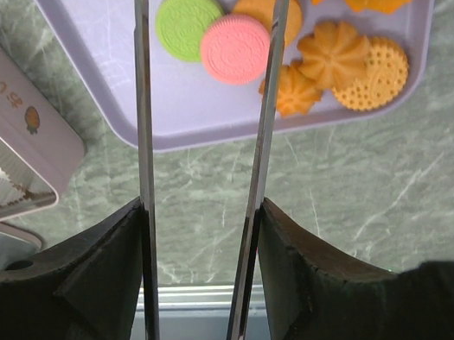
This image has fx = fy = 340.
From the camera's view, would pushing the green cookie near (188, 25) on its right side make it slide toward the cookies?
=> no
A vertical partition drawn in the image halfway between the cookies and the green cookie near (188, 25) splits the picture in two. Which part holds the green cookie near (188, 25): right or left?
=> left
